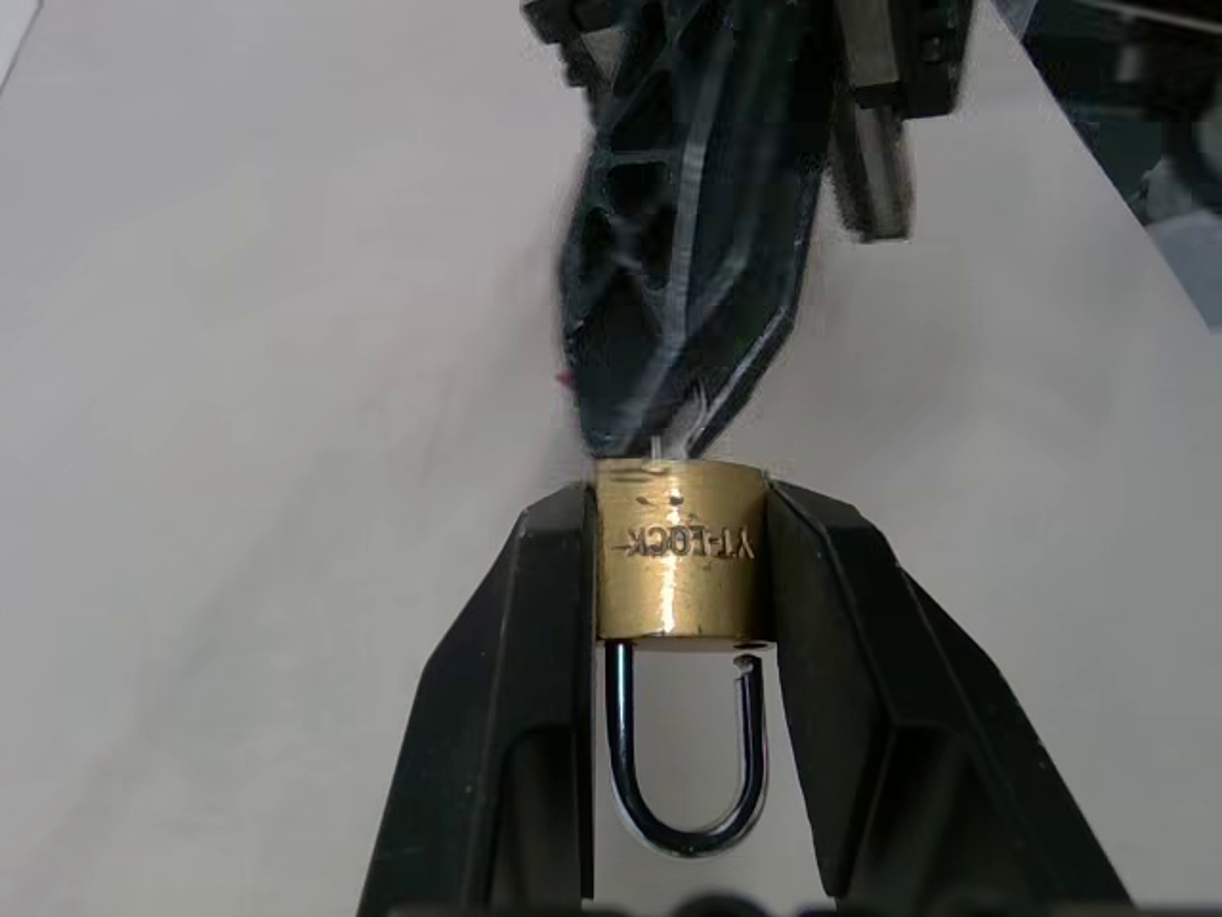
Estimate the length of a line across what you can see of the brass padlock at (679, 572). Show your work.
Actual size: about 2.1 cm
Edge pixels: (679, 461), (679, 639)
Size in the image = 639 - 461 = 178 px
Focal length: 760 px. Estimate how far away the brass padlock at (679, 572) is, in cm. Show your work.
Distance from the camera = focal length * actual size / size in the image = 760 * 2.1 / 178 = 9.0 cm
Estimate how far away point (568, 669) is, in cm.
6.3
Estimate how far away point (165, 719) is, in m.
0.164
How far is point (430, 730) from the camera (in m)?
0.062
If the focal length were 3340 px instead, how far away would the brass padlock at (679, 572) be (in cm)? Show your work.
Distance from the camera = focal length * actual size / size in the image = 3340 * 2.1 / 178 = 39.4 cm
